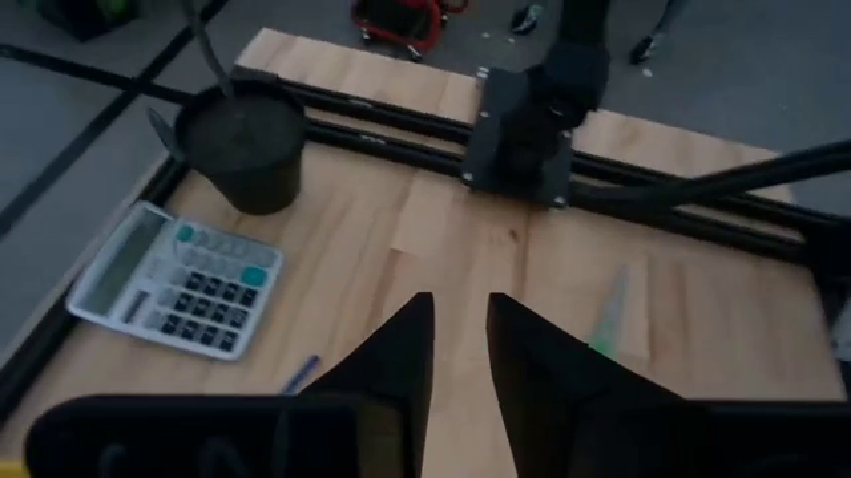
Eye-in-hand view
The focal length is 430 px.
Find the blue crayon in the camera frame (x right, y down, z forward) and report its coordinates in cm. Answer: (-11.4, 11.8, 38.2)
How many cm is the grey calculator from the camera along each axis? The axes are x right, y down, z forward; give signed x, y, z. Answer: (-23.1, 3.6, 39.2)
